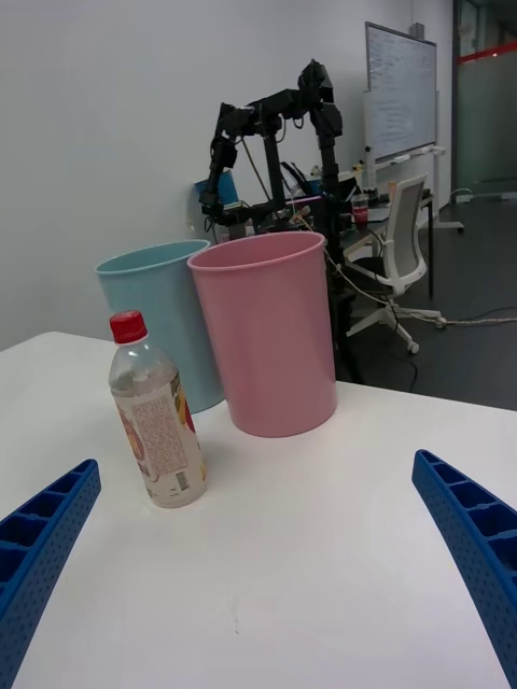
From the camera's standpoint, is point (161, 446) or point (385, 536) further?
point (161, 446)

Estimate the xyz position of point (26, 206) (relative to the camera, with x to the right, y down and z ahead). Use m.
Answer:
(-0.835, -0.521, 1.536)

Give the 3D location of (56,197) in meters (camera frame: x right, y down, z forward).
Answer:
(-0.761, -0.581, 1.617)

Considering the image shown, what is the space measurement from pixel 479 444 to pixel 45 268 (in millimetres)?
1619

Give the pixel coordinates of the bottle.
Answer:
(156, 415)

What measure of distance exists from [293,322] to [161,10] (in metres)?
2.121

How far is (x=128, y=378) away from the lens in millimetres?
389

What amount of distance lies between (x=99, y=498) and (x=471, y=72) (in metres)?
7.158

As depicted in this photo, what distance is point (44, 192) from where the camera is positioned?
157.8 centimetres

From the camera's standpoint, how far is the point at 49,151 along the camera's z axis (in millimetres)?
1575

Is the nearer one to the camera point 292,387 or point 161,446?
point 161,446

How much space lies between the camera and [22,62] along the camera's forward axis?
146.9 centimetres

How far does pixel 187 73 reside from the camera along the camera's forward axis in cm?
204.5

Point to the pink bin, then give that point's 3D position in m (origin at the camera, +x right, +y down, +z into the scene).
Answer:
(265, 331), at (0.013, -0.019, 0.464)

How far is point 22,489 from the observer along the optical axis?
0.522 metres

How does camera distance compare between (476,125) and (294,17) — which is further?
(476,125)

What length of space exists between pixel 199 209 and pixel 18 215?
3.050 ft

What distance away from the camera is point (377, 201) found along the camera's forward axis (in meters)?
2.830

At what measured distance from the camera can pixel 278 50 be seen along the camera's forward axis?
8.461 feet
